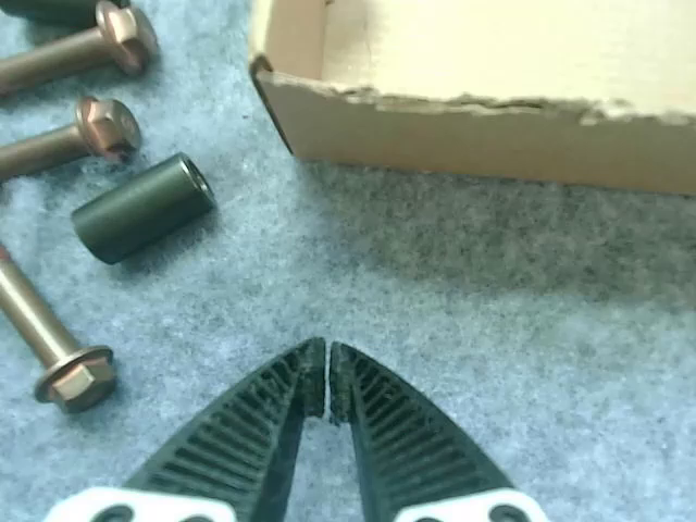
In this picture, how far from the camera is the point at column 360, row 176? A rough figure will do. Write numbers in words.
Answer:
fourteen centimetres
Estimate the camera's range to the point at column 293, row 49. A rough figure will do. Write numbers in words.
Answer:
eleven centimetres
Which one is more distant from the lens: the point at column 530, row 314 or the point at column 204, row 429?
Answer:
the point at column 530, row 314
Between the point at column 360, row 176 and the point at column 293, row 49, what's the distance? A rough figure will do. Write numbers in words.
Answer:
four centimetres
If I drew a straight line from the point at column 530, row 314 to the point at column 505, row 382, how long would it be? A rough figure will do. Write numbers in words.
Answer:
two centimetres
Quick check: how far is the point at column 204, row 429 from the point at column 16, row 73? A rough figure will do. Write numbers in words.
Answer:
twelve centimetres
